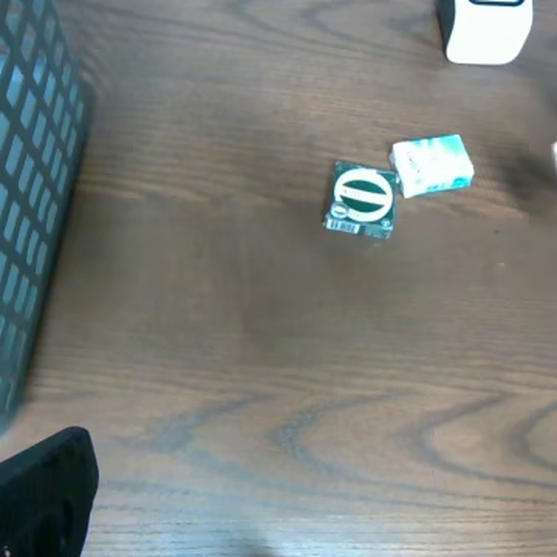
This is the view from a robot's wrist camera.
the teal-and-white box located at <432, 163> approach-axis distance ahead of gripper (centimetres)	42.3
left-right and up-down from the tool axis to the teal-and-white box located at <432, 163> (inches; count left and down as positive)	(-3.7, 1.7)
